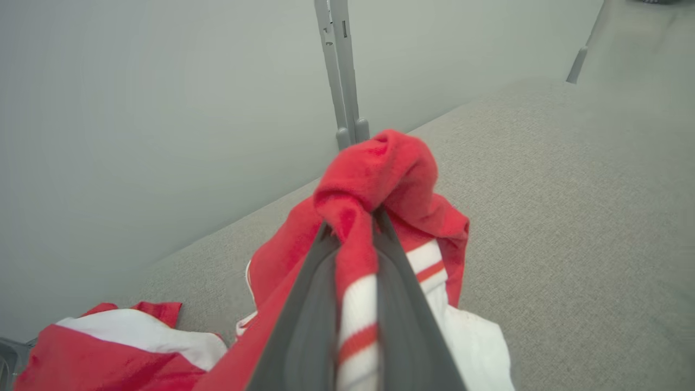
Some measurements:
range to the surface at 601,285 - 27.3 centimeters
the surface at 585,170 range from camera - 38.3 centimeters
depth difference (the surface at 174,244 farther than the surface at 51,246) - 15.7 centimeters
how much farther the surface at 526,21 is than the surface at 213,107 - 25.9 centimeters
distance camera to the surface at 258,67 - 55.2 centimeters
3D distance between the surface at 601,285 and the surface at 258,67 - 64.7 centimeters
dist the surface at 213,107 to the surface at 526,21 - 95.2 centimeters
